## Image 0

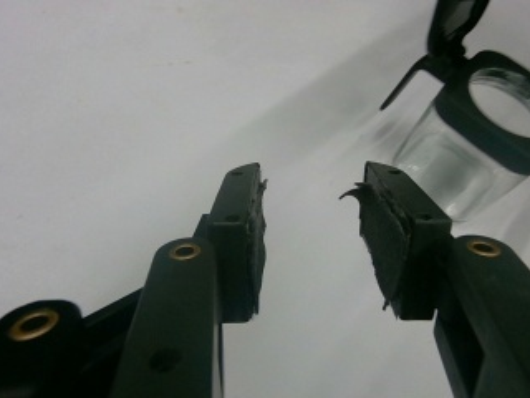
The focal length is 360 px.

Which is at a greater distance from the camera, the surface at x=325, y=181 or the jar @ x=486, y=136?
the surface at x=325, y=181
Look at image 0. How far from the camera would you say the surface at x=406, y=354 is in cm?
20.6 cm
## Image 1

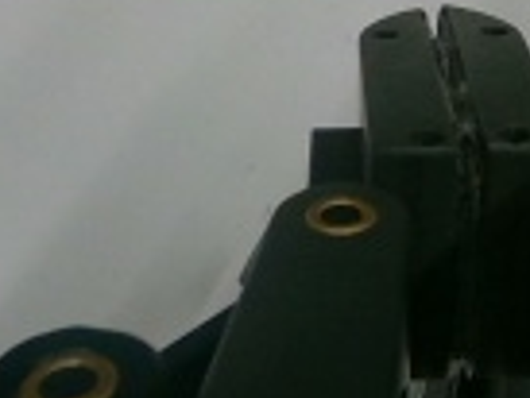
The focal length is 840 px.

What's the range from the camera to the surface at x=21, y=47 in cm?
20.5 cm
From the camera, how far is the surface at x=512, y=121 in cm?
8.6 cm
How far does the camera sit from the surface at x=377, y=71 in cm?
10.0 cm
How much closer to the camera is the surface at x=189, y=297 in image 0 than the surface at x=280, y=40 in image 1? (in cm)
15.3 cm
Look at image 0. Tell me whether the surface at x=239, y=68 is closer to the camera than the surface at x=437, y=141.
no
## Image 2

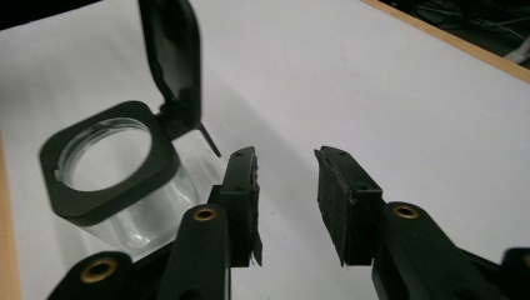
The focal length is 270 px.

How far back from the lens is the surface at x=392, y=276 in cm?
6.3 cm
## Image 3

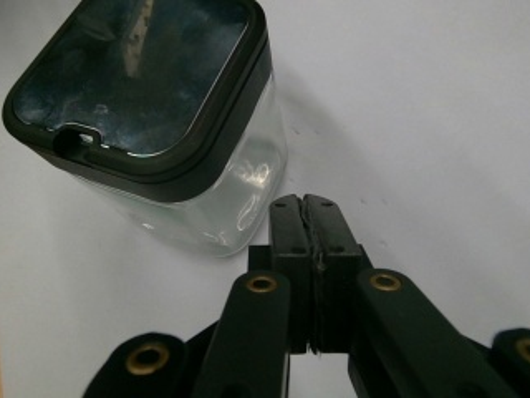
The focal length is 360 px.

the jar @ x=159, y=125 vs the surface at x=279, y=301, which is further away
the jar @ x=159, y=125
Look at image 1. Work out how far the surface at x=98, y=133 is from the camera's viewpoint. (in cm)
20.0 cm
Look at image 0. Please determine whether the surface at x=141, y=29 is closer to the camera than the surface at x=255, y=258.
no
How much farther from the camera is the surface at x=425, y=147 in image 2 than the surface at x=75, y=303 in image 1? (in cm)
6.7 cm
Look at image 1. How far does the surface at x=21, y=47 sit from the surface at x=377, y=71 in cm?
12.8 cm
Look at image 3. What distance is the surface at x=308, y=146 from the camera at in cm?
19.4 cm
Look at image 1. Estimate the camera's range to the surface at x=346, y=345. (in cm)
6.3 cm
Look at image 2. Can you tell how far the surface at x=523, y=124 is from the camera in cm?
26.2 cm
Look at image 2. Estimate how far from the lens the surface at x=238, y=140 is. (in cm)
27.3 cm
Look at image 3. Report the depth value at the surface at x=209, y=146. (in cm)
10.9 cm
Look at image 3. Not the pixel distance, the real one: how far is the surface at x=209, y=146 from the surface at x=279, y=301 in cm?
5.8 cm
